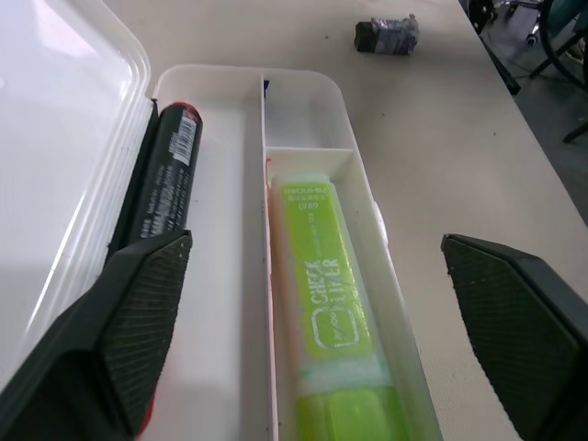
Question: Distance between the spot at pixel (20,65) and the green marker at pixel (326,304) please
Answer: 12.4 cm.

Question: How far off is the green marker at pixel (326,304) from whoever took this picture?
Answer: 10.7 cm.

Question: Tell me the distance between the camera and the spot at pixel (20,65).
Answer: 11.6 cm.

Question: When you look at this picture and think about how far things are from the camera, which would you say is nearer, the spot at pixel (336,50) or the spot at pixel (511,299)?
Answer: The spot at pixel (511,299).

